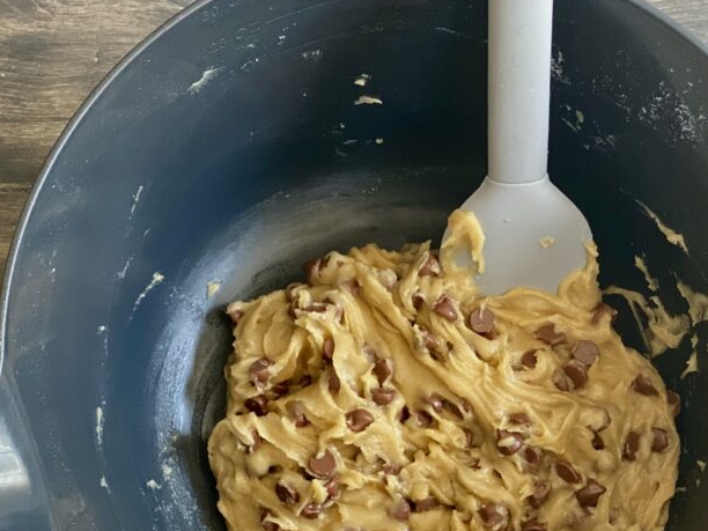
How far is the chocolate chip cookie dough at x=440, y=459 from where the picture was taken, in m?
0.481 m

